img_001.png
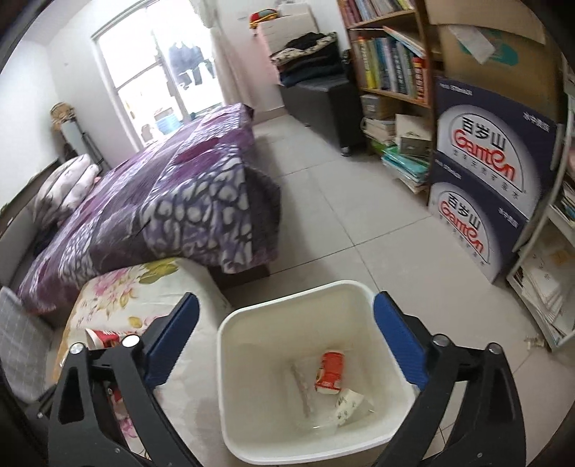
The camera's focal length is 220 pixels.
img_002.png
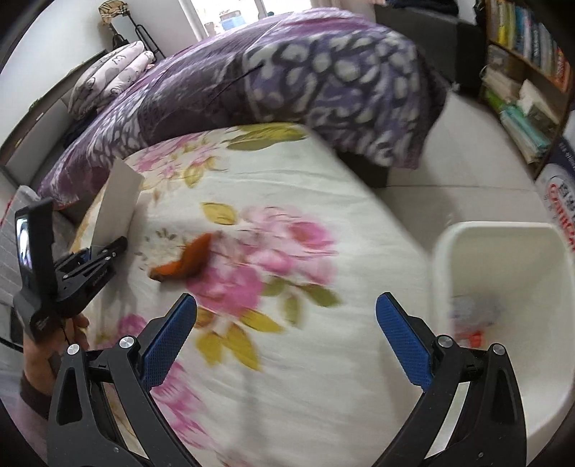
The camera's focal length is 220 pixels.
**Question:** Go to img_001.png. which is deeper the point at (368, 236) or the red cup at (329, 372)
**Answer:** The point at (368, 236), I'd say.

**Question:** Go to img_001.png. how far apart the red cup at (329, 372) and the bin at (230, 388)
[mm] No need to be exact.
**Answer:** It comes to 214mm.

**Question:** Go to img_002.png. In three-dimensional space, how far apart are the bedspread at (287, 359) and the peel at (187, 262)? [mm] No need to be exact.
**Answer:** It comes to 119mm.

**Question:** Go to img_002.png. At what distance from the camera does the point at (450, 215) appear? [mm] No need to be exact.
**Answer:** The point at (450, 215) sits about 415mm away.

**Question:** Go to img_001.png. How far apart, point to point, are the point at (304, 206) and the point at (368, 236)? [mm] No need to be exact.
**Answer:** Around 303mm.

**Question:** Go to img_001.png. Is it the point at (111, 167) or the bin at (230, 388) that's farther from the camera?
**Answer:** The point at (111, 167) lies farther out.

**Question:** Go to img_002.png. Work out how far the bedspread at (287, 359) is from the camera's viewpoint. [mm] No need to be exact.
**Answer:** 139mm or so.

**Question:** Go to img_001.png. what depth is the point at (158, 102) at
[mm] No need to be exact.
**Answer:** 1873mm from the camera.

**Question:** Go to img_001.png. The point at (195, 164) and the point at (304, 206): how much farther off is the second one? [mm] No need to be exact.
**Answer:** That's about 323mm.

